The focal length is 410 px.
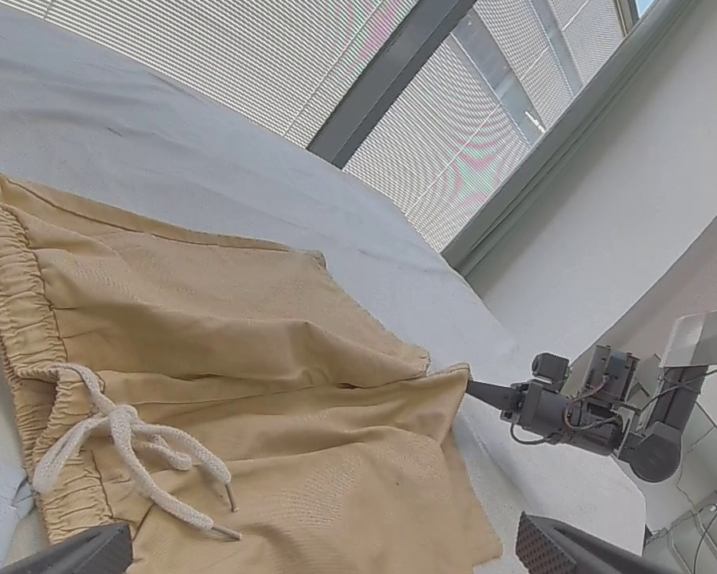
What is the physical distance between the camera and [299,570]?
19.2 centimetres

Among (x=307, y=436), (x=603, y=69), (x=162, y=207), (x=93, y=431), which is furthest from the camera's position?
(x=603, y=69)

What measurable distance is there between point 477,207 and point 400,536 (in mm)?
2048

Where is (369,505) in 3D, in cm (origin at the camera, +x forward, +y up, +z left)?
(27.3, -15.6, -1.0)

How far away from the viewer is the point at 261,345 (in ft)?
0.886

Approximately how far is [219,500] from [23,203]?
224 millimetres

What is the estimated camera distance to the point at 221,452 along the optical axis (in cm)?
22.9

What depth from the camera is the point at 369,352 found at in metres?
0.374

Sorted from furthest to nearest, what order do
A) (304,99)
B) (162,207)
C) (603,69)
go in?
1. (603,69)
2. (304,99)
3. (162,207)

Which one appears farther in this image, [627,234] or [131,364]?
[627,234]

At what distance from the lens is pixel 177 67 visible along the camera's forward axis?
3.585ft

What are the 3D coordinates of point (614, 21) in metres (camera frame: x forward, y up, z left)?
(1.762, 1.376, -1.333)

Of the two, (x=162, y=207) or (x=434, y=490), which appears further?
(x=162, y=207)

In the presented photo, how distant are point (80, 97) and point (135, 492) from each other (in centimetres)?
57.8

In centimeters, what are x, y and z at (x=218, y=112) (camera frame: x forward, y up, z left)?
(100.2, 46.2, 35.6)

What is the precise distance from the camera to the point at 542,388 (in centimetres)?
47.2

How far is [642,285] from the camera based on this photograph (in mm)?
1739

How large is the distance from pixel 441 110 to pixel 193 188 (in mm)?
1401

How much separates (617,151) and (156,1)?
204.1 centimetres

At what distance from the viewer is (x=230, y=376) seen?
0.254m

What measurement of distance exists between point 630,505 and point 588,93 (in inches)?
72.26

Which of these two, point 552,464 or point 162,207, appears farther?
point 552,464

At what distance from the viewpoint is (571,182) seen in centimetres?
197.9
